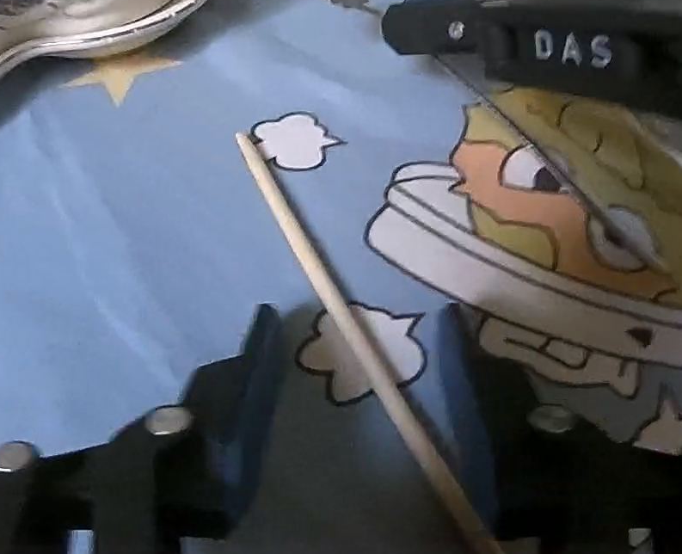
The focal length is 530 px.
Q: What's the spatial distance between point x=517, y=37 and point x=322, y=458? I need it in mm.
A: 101
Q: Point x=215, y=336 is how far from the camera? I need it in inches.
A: 5.1
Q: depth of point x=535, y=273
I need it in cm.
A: 14.8
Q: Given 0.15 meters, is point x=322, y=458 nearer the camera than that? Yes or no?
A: Yes.
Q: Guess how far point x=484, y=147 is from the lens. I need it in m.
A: 0.178
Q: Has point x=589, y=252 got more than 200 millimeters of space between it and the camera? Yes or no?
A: No.
